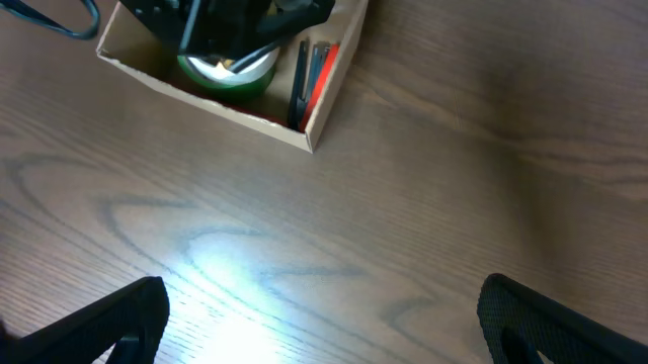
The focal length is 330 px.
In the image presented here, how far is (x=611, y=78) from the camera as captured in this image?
364mm

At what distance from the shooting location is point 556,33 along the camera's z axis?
0.368 metres

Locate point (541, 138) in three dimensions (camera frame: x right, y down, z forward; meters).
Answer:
(0.243, -0.047, 0.360)

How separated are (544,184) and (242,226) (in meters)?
0.332

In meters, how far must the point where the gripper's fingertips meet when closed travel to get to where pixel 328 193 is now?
0.263

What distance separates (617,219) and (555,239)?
7.1 cm

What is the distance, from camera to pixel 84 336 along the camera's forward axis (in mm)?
65

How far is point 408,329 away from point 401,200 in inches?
5.37

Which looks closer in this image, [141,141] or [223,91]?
[223,91]

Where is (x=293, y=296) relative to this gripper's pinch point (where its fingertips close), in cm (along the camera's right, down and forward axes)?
(-3.0, 8.9, 25.5)

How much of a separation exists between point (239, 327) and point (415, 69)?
0.341 metres

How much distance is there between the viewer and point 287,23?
192 millimetres

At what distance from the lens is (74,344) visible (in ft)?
0.204

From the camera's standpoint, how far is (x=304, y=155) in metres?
0.360

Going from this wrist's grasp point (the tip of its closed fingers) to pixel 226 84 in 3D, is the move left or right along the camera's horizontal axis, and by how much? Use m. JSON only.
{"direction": "left", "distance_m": 0.089}

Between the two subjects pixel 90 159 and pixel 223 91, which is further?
pixel 90 159

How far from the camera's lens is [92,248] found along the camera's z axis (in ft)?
1.162

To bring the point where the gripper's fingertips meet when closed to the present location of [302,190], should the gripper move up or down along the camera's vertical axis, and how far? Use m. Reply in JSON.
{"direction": "up", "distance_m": 0.024}

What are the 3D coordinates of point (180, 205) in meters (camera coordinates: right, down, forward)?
(-0.153, 0.027, 0.357)

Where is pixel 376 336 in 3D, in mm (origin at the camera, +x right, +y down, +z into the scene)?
(58, 165, 347)

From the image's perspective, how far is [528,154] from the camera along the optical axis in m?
0.359

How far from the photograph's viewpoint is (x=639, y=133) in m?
0.359

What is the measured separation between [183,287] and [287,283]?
0.111 metres

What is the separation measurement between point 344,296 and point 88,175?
31.0 centimetres

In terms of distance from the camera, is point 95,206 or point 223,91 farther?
point 95,206
